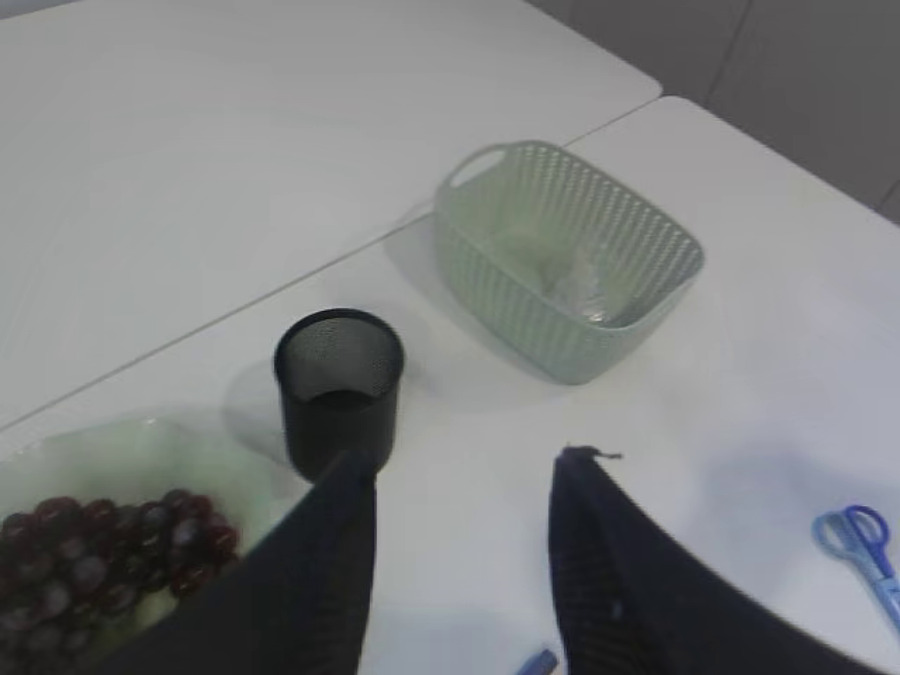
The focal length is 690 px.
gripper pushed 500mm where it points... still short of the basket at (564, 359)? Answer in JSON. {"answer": false}
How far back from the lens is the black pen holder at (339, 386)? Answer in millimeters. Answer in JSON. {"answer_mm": 528}
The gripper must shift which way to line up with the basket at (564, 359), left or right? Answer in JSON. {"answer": "right"}
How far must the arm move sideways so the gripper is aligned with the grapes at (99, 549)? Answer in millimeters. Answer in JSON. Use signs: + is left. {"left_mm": 193}
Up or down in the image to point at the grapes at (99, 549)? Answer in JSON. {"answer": "down"}
